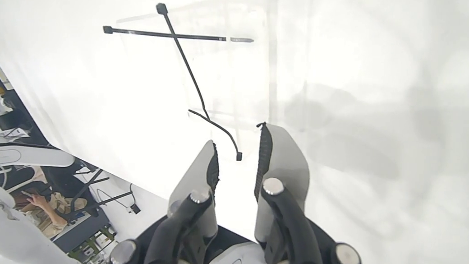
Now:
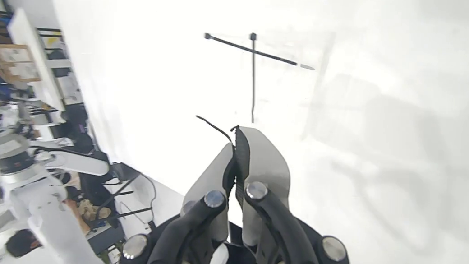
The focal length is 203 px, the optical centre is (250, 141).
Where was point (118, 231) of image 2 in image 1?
[101, 219]
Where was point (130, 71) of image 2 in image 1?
[52, 49]
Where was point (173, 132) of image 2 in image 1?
[123, 124]
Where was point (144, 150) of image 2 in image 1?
[97, 145]
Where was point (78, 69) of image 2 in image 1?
out of view
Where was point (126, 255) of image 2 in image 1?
on the gripper
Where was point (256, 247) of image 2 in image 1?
on the gripper
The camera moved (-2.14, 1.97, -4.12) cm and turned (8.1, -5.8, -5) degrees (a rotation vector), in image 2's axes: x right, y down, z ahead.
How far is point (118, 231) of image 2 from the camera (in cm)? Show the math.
Same point in image 1: (101, 219)
Lens distortion: small
Corrected for the turn = (101, 219) rotated by (-8.1, 5.8, 5) degrees = (116, 234)
Shift in y = 234 - 231 = 3 px, too small to triangulate
Estimated depth ≈ 282.3 cm
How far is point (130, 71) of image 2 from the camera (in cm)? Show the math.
Same point in image 1: (52, 49)
Lens distortion: small
Corrected for the turn = (52, 49) rotated by (-8.1, 5.8, 5) degrees = (104, 74)
Shift in x = 104 - 130 = -26 px
Pixels from centre = 104 - 250 = -146 px
Depth = (focal length × move right - pixels from centre × move ahead) / shift = (203 × (-2.14) - (-146) × (-4.12)) / (-26) = (-434.42 - 601.52) / (-26) = -1035.94 / (-26) = 39.8 cm
